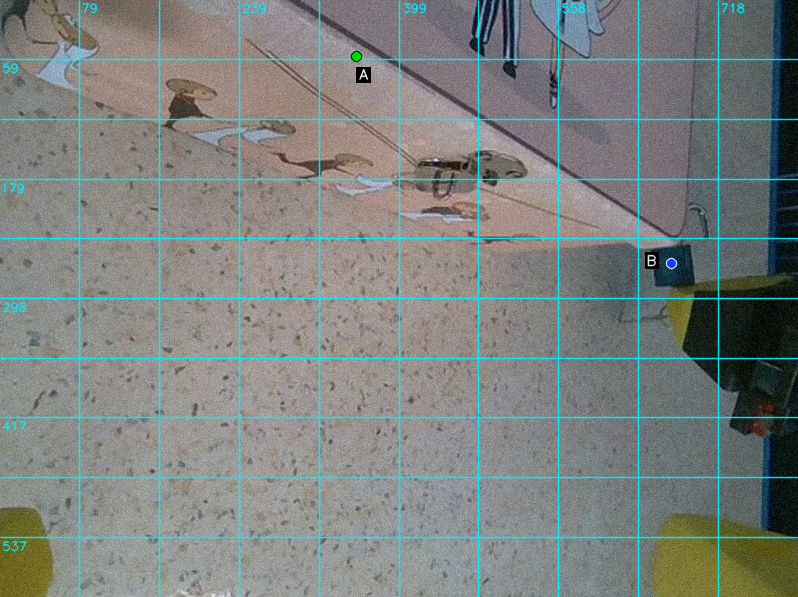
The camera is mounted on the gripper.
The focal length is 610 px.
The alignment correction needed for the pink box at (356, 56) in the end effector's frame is 0.1 centimeters right and 6.4 centimeters up.
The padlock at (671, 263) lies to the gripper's right.
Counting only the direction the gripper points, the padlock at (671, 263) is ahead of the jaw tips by 27.9 centimeters.
